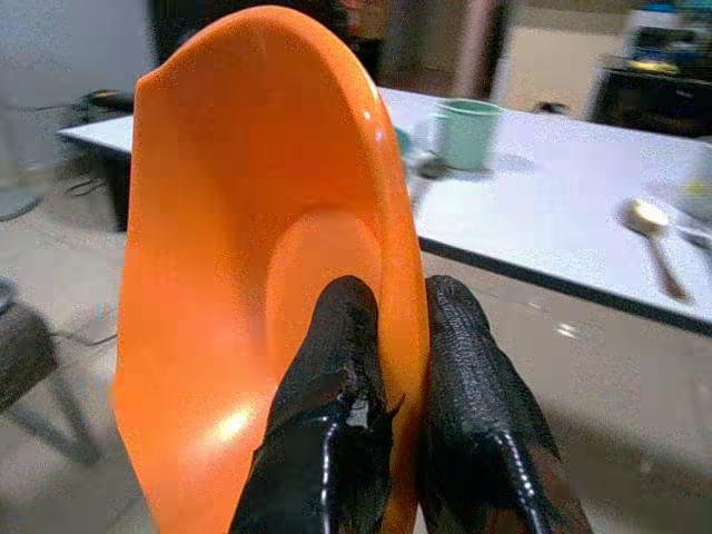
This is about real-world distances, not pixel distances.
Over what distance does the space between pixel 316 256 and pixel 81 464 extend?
1098 millimetres

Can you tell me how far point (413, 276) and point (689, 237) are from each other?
1.767 feet

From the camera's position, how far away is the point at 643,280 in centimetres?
40.2

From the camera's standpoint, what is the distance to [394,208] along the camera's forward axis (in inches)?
2.79

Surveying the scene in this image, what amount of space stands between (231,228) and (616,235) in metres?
0.45

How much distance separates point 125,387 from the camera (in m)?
0.20

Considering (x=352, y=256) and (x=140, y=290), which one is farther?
(x=140, y=290)

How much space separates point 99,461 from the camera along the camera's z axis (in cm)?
98.3

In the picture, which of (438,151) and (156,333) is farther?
(438,151)

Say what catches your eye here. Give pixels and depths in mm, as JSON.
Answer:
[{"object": "spoon", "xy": [651, 228], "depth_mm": 480}]

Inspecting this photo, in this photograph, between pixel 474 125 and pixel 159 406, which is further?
pixel 474 125

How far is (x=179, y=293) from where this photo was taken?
202 millimetres

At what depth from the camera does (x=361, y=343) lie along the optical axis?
6.7 cm

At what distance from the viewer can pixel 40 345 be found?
82.1cm

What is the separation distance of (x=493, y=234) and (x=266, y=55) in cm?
39.8

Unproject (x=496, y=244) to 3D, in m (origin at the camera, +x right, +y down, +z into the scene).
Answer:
(0.145, -0.019, 0.452)

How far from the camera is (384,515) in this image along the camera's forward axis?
6.5cm

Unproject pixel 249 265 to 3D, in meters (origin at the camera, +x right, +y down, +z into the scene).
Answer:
(-0.043, 0.001, 0.190)
